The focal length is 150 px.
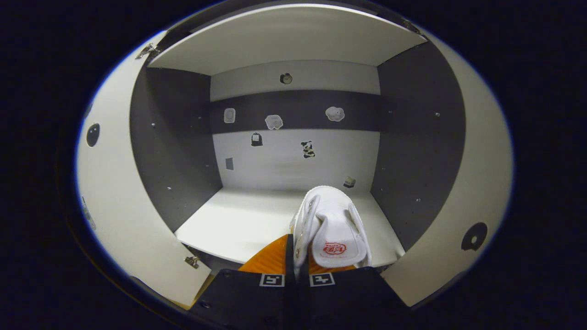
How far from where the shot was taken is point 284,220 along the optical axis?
31.8 centimetres

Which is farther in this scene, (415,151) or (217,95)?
(217,95)

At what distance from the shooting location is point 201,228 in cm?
26.8

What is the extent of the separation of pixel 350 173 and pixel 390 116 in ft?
0.717

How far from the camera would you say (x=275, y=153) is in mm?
412

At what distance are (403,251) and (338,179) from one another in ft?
0.969

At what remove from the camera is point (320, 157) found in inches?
15.88

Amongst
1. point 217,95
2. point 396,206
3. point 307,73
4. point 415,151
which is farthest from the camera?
point 217,95

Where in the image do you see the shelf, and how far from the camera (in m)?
(239, 220), 0.312 m

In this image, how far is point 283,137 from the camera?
0.392 m

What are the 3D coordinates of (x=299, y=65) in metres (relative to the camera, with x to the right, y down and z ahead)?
(0.015, -0.317, 0.305)

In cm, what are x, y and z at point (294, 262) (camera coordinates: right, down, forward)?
(0.0, 7.6, 8.4)

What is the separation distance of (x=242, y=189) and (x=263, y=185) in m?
0.076

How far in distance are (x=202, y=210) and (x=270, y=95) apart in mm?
403

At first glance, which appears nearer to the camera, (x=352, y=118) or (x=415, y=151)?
(x=415, y=151)

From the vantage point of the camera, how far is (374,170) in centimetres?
39.6

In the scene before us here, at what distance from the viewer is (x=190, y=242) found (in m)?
0.215

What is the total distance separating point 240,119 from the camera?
381 millimetres

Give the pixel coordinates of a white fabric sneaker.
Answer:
[330,224]
